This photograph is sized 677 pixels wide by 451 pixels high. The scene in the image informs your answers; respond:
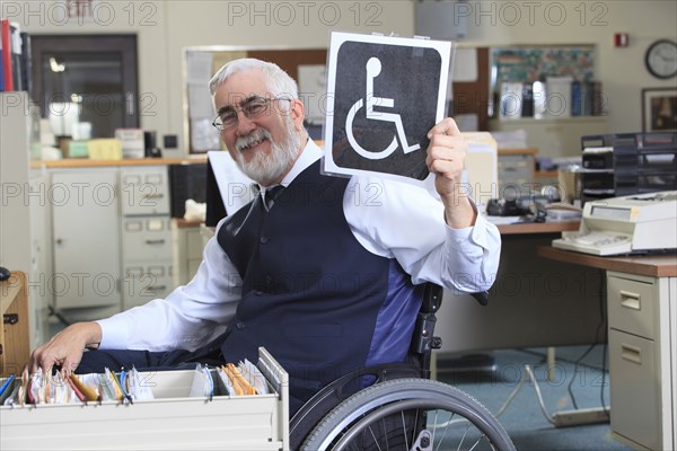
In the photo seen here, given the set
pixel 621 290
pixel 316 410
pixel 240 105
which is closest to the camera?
pixel 316 410

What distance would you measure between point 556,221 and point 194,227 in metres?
1.72

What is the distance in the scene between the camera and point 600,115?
8.46 metres

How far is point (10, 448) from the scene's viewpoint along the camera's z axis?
123cm

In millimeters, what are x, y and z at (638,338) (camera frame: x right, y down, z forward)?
(858, 325, 2629)

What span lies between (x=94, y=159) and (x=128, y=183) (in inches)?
12.1

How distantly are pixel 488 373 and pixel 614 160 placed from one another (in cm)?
141

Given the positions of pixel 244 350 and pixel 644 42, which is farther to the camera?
pixel 644 42

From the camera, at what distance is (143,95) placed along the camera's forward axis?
7793 millimetres

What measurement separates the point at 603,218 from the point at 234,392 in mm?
1924

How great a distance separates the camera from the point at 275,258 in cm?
190

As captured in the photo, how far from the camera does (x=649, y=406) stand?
8.52 feet

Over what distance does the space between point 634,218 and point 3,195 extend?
8.56ft

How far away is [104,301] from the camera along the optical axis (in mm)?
6535

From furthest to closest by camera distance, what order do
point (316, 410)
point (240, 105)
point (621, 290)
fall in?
point (621, 290) → point (240, 105) → point (316, 410)

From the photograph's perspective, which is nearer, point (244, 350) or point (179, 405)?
point (179, 405)

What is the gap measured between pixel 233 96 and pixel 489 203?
1.55 metres

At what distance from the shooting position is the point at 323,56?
8.19m

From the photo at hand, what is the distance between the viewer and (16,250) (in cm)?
399

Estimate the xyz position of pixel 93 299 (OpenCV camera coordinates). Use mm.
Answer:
(-1744, 525, 6523)

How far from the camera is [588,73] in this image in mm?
8602

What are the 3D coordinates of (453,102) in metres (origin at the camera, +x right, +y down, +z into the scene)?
(1.03, -1.12, 8.29)

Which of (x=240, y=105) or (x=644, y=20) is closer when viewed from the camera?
(x=240, y=105)
